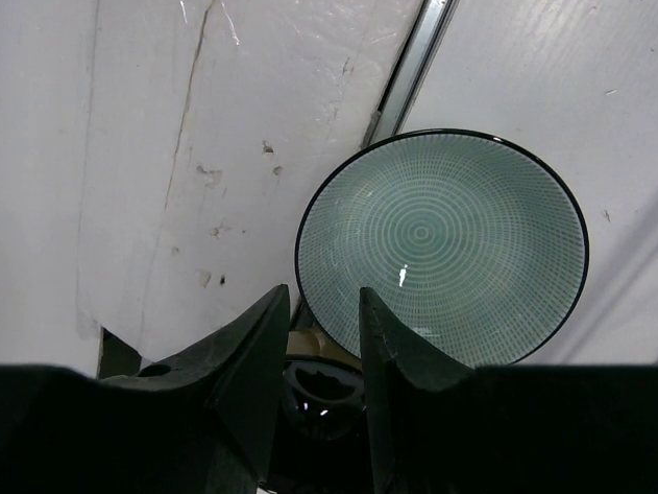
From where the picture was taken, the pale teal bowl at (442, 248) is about 0.206 metres away.
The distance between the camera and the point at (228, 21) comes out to 0.185 metres.
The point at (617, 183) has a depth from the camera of 0.188 metres.
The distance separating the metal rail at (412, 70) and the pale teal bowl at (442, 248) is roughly 0.086 metres.
